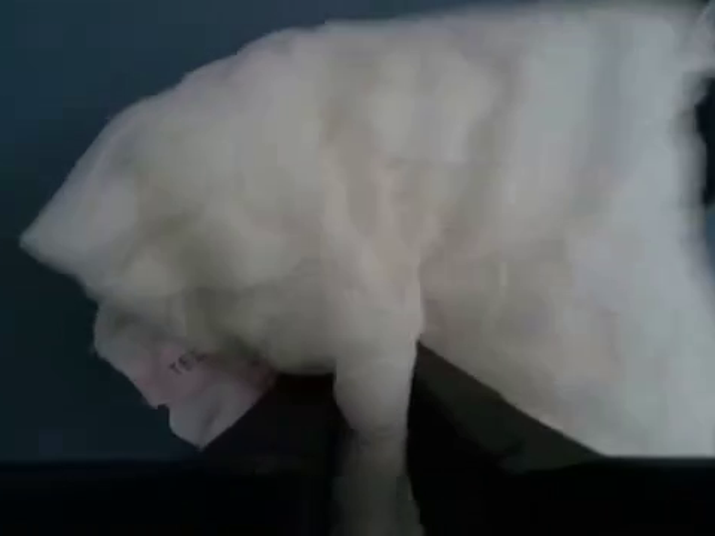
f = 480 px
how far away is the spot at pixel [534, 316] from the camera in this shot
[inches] 4.8
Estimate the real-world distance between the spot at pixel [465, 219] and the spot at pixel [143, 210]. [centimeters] 7.5
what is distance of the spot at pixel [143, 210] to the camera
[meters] 0.092
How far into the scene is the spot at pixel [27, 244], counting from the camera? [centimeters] 11.1
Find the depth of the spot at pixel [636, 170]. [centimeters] 15.6
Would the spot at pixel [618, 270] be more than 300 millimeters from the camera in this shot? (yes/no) no
